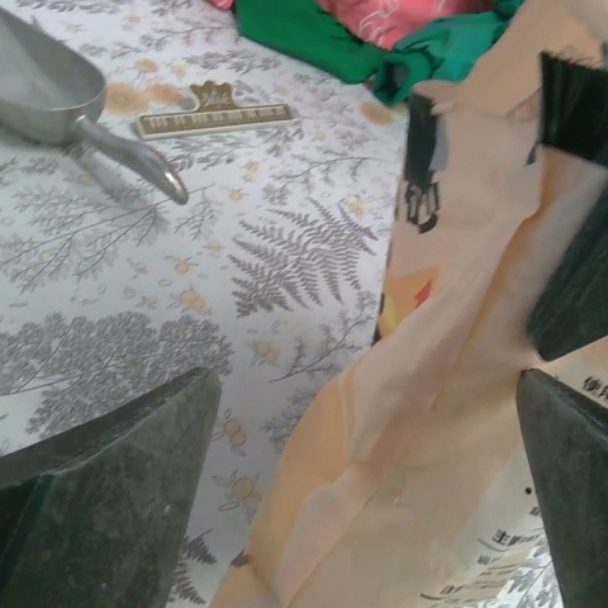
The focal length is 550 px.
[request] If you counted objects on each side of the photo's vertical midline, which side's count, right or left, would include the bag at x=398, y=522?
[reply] right
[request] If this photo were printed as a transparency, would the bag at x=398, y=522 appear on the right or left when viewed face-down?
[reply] left
